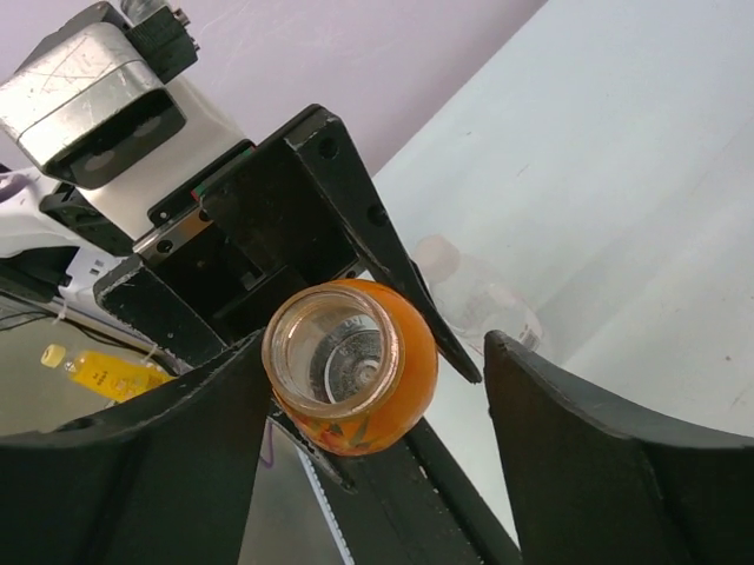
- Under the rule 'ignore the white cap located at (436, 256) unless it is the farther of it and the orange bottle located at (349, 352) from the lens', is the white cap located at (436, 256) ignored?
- no
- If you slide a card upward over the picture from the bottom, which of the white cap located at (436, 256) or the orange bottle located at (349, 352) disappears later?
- the white cap
